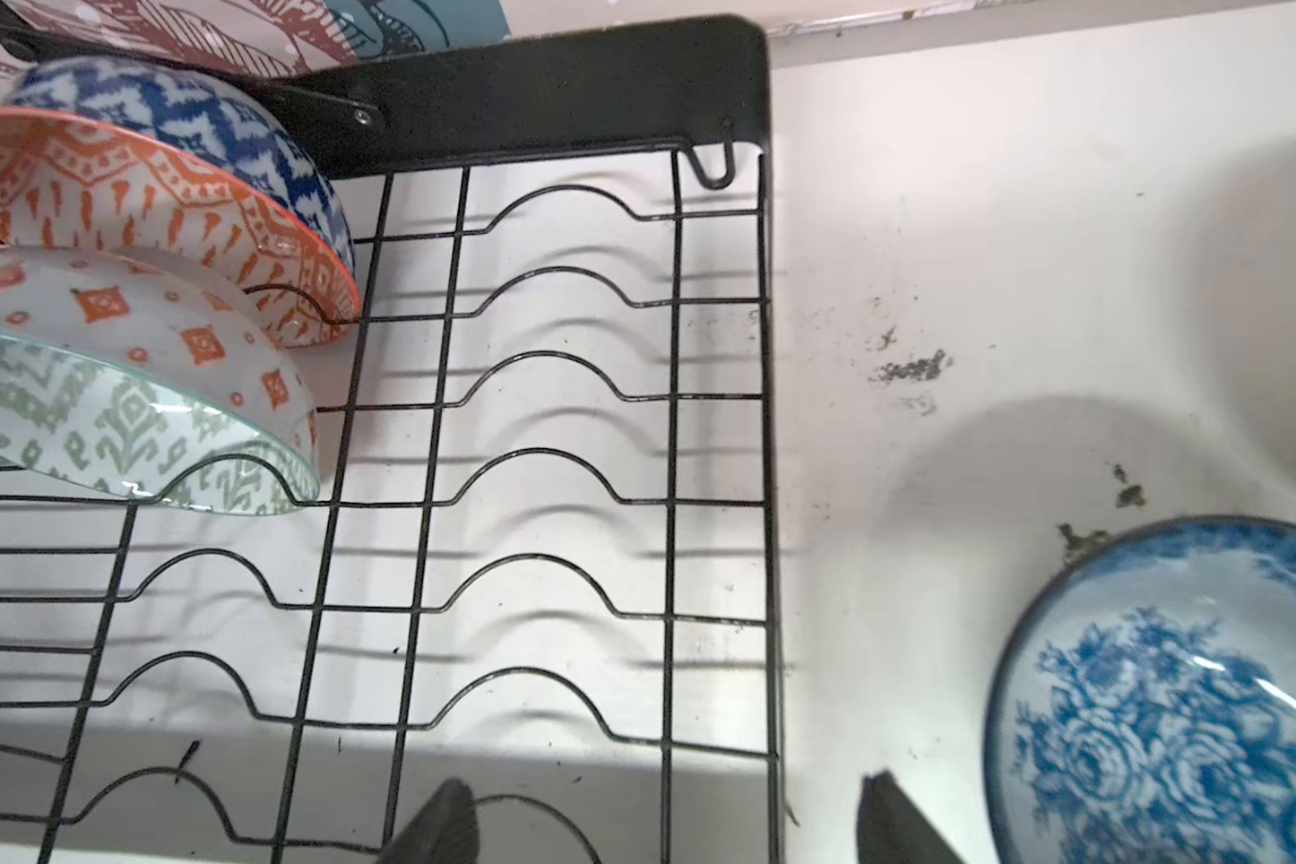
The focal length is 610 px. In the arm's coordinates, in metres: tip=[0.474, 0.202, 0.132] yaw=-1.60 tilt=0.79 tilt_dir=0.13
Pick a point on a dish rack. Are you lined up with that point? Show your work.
Dish rack: pixel (142, 711)
Spot straight below the gripper: (718, 734)
Gap right in the picture ~ -0.227 m
Gap up in the picture ~ 0.006 m
Picture right, in the arm's axes = (cos(yaw), sin(yaw)) = (cos(-1.60), sin(-1.60)) = (-0.029, -1.000)
Picture up, in the arm's axes = (-sin(yaw), cos(yaw)) = (1.000, -0.029)
Move = gap right * picture right + gap up * picture up = -0.227 * (-0.029, -1.000) + 0.006 * (1.000, -0.029) = (0.013, 0.227) m
Goal = tip + move = (0.474, 0.202) + (0.013, 0.227) = (0.487, 0.429) m
Distance to move = sqrt(0.013**2 + 0.227**2) = 0.227 m
Lined up (within 0.02 m)? 0.227 >= 0.02, so no
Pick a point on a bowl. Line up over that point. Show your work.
Bowl: pixel (1259, 741)
Spot straight below the gripper: (718, 734)
Gap right in the picture ~ 0.153 m
Gap up in the picture ~ 0.000 m
Picture right, in the arm's axes = (cos(yaw), sin(yaw)) = (cos(-1.60), sin(-1.60)) = (-0.029, -1.000)
Picture up, in the arm's axes = (-sin(yaw), cos(yaw)) = (1.000, -0.029)
Move = gap right * picture right + gap up * picture up = 0.153 * (-0.029, -1.000) + 0.000 * (1.000, -0.029) = (-0.004, -0.153) m
Goal = tip + move = (0.474, 0.202) + (-0.004, -0.153) = (0.470, 0.049) m
Distance to move = sqrt((-0.004)**2 + (-0.153)**2) = 0.153 m
Already lined up (within 0.02 m)? 0.153 >= 0.02, so no
